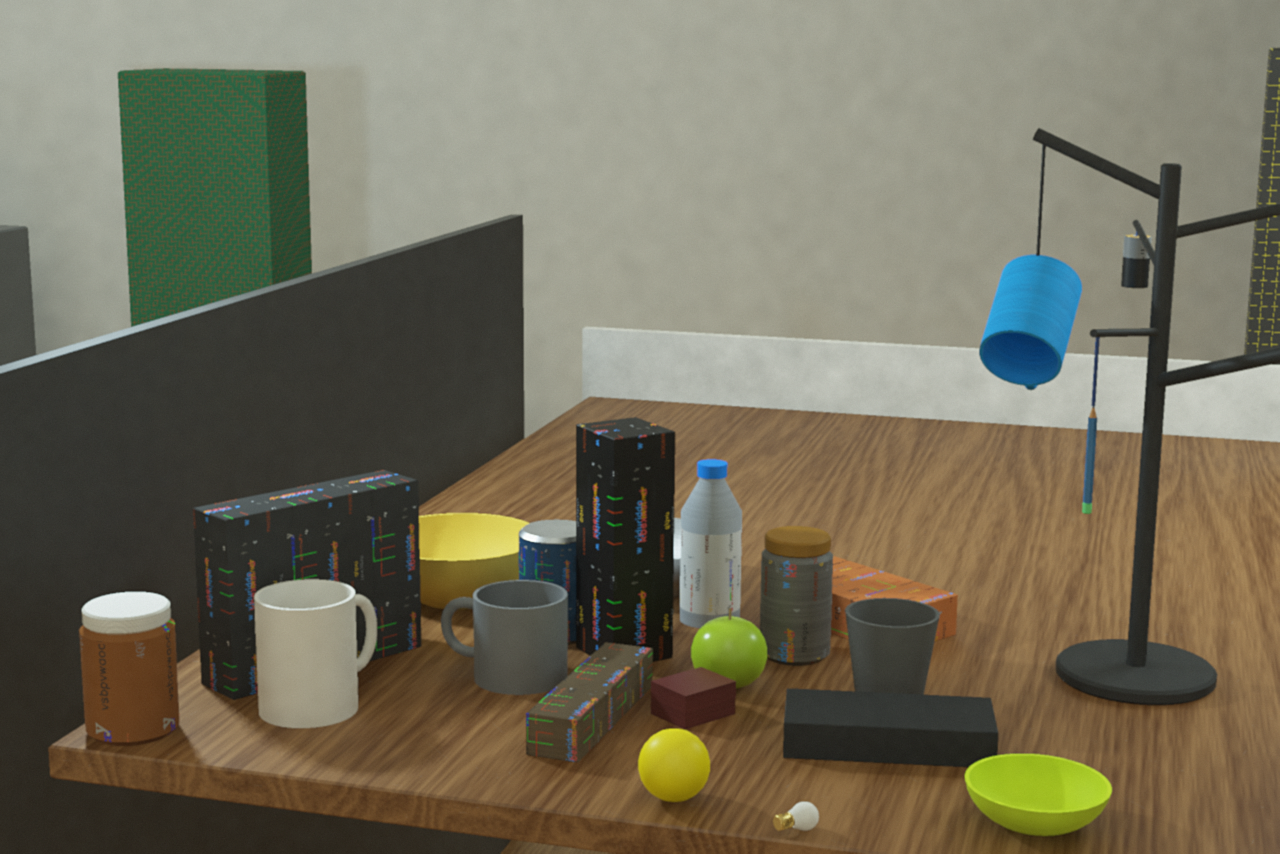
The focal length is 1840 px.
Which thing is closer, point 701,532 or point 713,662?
point 713,662

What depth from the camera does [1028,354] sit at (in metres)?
1.710

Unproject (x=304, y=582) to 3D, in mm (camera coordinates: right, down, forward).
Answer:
(-301, 140, 1653)

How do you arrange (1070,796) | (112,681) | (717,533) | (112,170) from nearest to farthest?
(1070,796)
(112,681)
(717,533)
(112,170)

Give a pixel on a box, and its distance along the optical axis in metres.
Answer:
(588, 702), 1.556 metres

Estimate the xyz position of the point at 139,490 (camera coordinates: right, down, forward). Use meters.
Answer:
(-0.514, 0.065, 1.890)

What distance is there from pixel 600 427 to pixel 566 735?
33.4 cm

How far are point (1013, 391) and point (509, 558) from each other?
117.0 cm

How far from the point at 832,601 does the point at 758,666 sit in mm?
191

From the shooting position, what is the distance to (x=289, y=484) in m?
2.221

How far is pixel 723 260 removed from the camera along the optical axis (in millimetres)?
4673

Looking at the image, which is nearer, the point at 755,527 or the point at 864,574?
the point at 864,574

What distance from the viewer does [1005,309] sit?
166.1cm

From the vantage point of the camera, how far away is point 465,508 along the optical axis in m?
2.303

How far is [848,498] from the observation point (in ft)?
7.762

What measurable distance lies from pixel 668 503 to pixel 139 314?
192.9cm

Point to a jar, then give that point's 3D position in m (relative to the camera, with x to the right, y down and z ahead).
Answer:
(796,595), at (0.148, 0.159, 1.735)

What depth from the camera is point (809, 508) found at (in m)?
2.316

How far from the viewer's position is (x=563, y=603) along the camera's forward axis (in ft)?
5.533
